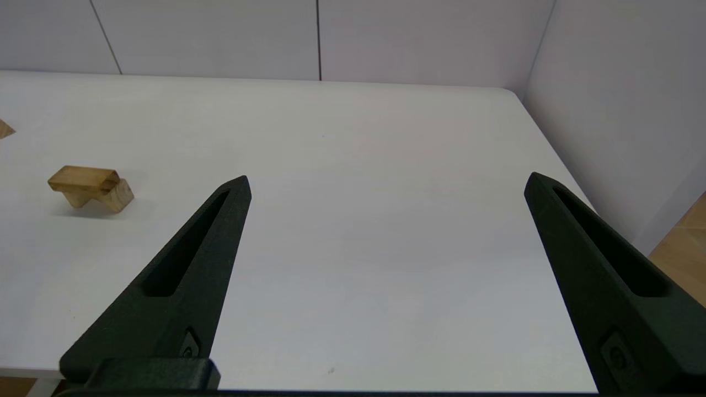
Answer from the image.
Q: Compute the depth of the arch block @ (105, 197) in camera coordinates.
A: Roughly 0.406 m.
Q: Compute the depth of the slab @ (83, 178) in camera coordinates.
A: Roughly 0.407 m.
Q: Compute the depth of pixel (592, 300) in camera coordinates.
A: Roughly 0.080 m.
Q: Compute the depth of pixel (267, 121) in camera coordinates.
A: Roughly 0.580 m.
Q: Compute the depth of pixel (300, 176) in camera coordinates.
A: Roughly 0.476 m.
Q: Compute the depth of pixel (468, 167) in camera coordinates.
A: Roughly 0.499 m.
